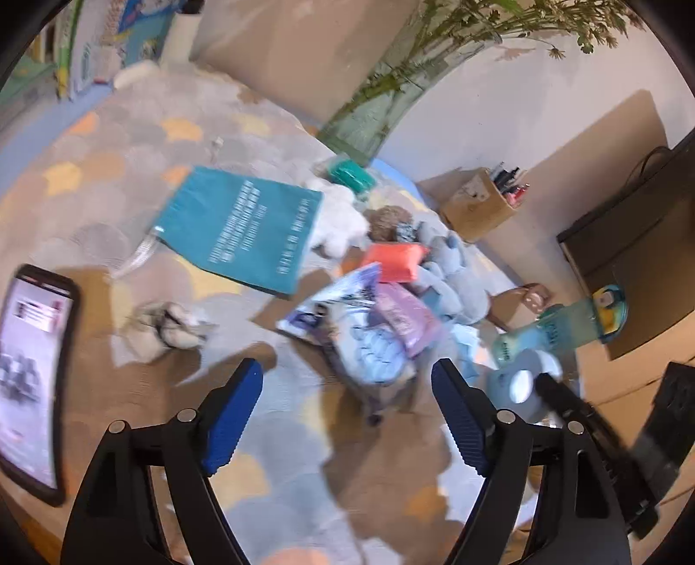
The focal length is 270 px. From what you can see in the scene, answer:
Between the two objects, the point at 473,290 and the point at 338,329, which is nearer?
the point at 338,329

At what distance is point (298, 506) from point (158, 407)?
0.118 metres

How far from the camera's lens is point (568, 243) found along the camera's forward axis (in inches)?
13.78

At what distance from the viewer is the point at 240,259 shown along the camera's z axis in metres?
0.190

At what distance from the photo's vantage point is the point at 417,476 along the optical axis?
0.659ft

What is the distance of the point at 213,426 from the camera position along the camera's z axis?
2.64 inches

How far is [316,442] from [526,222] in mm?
560

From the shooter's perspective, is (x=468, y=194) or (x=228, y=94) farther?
(x=468, y=194)

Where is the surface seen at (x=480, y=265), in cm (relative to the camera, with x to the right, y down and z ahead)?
(24.3, -4.5, 43.4)

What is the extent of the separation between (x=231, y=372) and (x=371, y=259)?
5.99 inches

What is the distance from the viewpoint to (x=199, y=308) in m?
0.170

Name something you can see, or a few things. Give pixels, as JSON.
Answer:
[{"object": "phone", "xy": [31, 374]}]

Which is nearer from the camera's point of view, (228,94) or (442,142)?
(228,94)

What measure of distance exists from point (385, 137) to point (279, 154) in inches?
6.38

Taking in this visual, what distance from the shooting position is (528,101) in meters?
0.264

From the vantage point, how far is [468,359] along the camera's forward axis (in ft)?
0.903

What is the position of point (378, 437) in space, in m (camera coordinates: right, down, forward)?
(0.029, 0.125, 0.201)

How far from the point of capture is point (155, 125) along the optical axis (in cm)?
19.7
